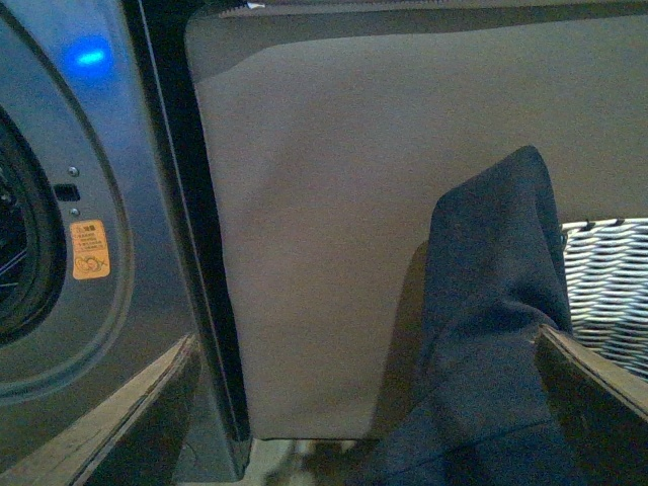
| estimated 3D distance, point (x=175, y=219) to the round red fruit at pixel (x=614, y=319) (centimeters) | Not in the image. |
| point (x=613, y=267) range from camera (centimeters) | 38 |
| point-to-point distance point (x=423, y=79)–the white wicker basket at pixel (x=608, y=294) (centimeters) | 29 |
| washing machine pixel | (x=92, y=152) |
